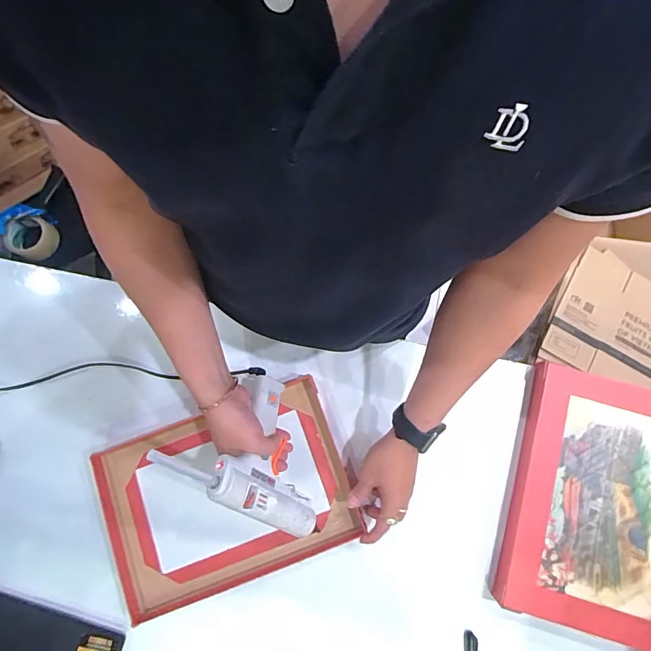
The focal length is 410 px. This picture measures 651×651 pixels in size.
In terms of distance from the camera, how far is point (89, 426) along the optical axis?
61.0 cm

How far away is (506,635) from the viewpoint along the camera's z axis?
532 mm

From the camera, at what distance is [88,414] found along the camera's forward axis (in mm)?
615

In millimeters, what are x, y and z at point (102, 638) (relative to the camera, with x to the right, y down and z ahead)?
(-295, 414, 541)

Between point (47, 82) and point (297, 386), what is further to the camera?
point (297, 386)

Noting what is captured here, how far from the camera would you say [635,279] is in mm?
1031

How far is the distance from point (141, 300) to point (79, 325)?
1.033ft

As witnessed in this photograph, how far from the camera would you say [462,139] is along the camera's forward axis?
7.32 inches

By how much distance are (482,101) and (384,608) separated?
61.1 centimetres

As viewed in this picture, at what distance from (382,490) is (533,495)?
8.12 inches

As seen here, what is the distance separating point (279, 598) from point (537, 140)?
61.4 cm

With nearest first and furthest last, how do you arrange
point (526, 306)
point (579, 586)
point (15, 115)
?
point (526, 306) < point (579, 586) < point (15, 115)

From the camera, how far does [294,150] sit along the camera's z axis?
0.615 feet

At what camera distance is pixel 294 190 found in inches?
8.53

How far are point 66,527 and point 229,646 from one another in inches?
10.83

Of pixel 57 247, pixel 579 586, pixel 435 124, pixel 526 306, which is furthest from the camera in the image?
pixel 57 247

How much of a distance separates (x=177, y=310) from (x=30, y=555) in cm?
44.1

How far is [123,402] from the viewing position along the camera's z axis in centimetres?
61.2

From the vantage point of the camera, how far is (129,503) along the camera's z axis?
22.58 inches

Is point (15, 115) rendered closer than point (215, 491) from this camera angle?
No

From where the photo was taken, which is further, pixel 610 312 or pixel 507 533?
pixel 610 312

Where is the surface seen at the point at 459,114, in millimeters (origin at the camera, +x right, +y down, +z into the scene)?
(58, -91, 177)

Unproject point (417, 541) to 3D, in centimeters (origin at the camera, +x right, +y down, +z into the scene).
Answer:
(13.1, 30.7, 58.1)
